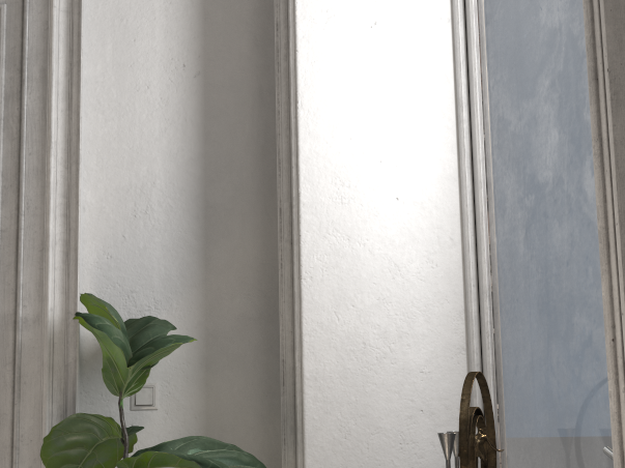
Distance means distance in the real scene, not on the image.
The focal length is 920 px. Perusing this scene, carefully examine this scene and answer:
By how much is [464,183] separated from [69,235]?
1.18m

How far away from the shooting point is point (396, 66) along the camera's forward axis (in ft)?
8.68

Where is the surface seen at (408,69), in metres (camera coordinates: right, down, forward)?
(0.28, -0.47, 2.65)

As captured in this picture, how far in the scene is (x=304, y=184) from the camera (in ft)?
8.33

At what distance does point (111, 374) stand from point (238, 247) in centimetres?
65

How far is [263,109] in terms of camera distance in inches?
116

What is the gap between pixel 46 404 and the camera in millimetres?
2663

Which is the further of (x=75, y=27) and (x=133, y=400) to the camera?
(x=75, y=27)

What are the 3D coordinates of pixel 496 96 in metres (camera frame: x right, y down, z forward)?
(0.49, -0.36, 2.46)

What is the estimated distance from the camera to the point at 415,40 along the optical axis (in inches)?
105

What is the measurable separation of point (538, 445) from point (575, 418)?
0.74 ft

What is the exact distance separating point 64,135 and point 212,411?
958 millimetres

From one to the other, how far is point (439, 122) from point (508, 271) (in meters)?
0.52

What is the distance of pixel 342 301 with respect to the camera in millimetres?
2492

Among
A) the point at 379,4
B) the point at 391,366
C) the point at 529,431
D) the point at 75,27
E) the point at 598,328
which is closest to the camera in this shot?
the point at 598,328

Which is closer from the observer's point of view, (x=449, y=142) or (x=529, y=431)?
(x=529, y=431)

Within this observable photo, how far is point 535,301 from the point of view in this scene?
2.17m

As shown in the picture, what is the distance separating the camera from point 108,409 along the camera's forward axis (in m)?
2.70

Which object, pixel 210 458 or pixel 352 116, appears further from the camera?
pixel 352 116

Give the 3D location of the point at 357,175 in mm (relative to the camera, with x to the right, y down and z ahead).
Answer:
(124, -162, 2566)

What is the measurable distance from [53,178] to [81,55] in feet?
1.27

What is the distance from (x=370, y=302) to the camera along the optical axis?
8.21 ft

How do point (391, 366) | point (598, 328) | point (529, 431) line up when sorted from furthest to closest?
point (391, 366), point (529, 431), point (598, 328)
